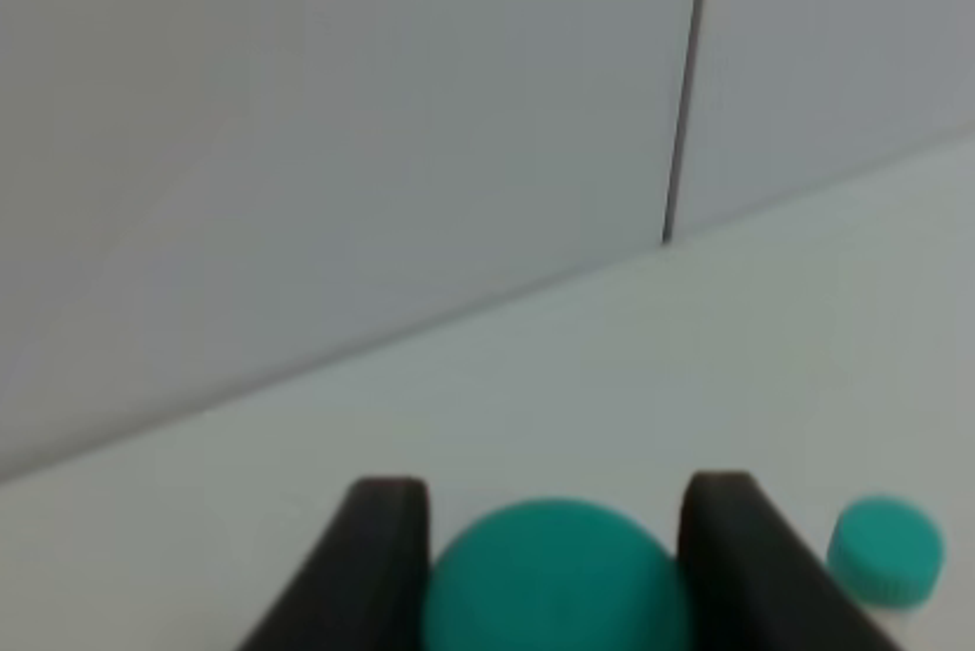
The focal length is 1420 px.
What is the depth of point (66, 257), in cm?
41.1
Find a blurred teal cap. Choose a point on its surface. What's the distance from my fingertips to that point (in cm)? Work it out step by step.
Where the fingertips would meet: pixel (558, 579), depth ~ 12.4 cm
Blurred teal cap: pixel (553, 633), depth ~ 10.4 cm
Ahead = object depth - fingertip depth = 10.4 - 12.4 = -2.0 cm
Right of the fingertips ~ -0.1 cm
Down from the fingertips ~ -0.1 cm
Total distance = sqrt(ahead**2 + right**2 + down**2) = sqrt((-2.0)**2 + (-0.1)**2 + (-0.1)**2) = 2.0 cm
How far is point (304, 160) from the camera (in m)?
0.439
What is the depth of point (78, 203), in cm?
40.3
